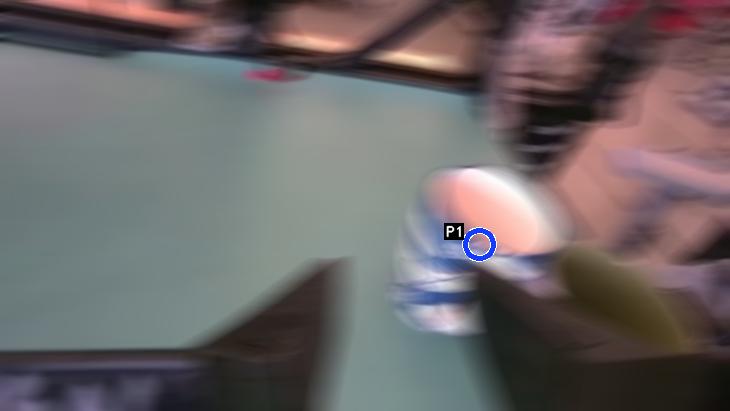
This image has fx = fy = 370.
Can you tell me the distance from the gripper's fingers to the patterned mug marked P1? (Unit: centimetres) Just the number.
11.5
